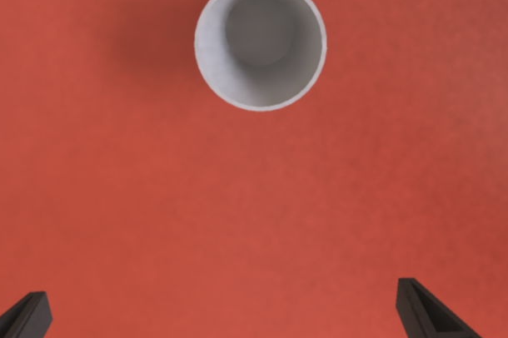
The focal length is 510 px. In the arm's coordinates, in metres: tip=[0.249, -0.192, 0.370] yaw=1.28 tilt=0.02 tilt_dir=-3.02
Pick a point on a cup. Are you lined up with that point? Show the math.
Cup: at (260, 45)
Spot straight below the gripper: (245, 63)
Offset right in the picture ≈ 0.013 m
Offset up in the picture ≈ 0.013 m
Picture right, in the arm's axes = (cos(yaw), sin(yaw)) = (cos(1.28), sin(1.28)) = (0.287, 0.958)
Picture up, in the arm's axes = (-sin(yaw), cos(yaw)) = (-0.958, 0.287)
Move = offset right × picture right + offset up × picture up = 0.013 × (0.287, 0.958) + 0.013 × (-0.958, 0.287) = (-0.009, 0.016) m
New position = tip + move = (0.249, -0.192) + (-0.009, 0.016) = (0.240, -0.176) m
Length of the move = √((-0.009)² + 0.016²) = 0.018 m
Lined up (within 0.02 m)? 0.018 < 0.02, so yes
